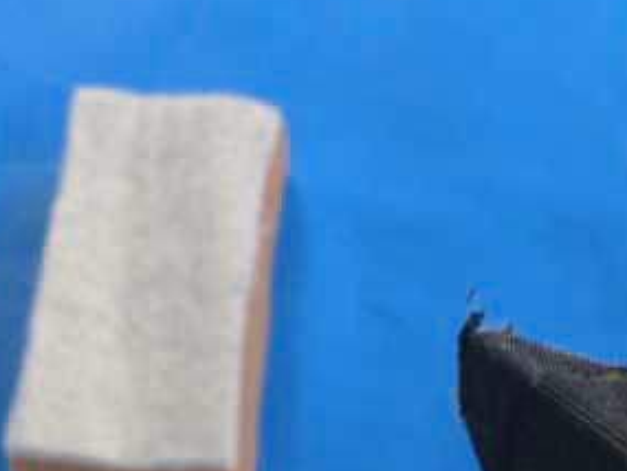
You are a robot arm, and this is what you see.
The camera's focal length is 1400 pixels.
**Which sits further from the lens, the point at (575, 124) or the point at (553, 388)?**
the point at (575, 124)

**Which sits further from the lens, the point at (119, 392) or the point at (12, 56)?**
the point at (12, 56)

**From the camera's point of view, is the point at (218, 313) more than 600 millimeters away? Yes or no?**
no

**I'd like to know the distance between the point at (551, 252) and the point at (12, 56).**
roughly 166 millimeters

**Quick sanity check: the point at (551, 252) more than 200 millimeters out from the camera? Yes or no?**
yes

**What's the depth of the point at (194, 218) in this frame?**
roughly 349 millimeters

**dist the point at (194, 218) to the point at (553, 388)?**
roughly 221 millimeters

